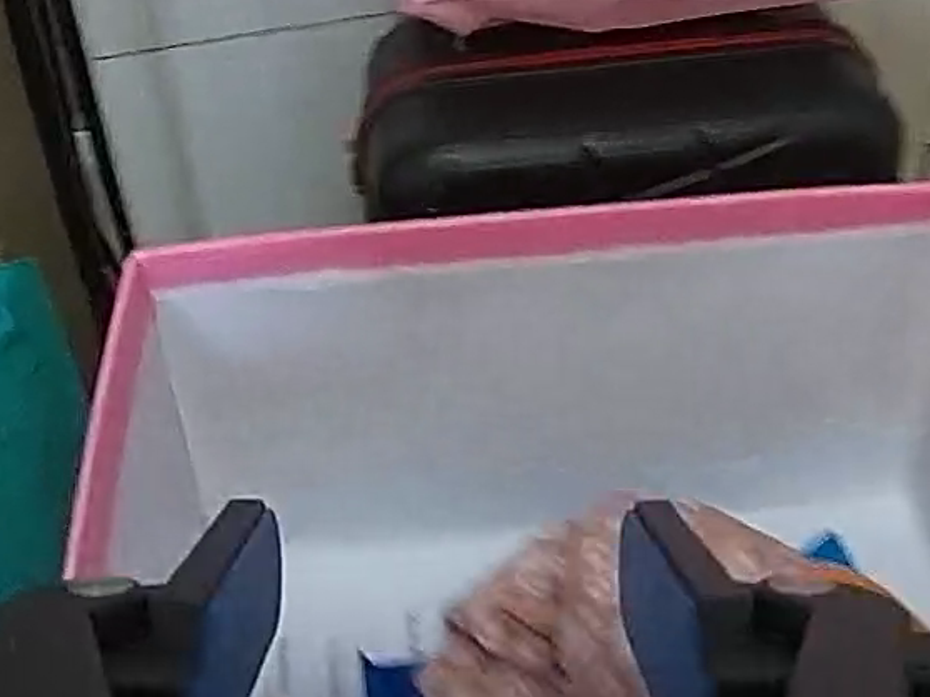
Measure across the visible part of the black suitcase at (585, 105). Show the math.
Physical size ≈ 34.2 cm
Edge pixels: (361, 122), (878, 85)
Size in the image = √((878 − 361)² + (122 − 85)²) = 518 px
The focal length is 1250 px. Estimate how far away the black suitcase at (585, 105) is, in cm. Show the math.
Depth = focal length × physical size ÷ size in the image = 1250 × 34.2 ÷ 518 = 82.5 cm
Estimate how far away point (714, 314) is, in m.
0.29
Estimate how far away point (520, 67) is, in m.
0.80
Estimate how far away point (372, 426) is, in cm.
30.3
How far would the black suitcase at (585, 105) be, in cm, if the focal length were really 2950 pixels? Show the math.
Depth = focal length × physical size ÷ size in the image = 2950 × 34.2 ÷ 518 = 194.8 cm
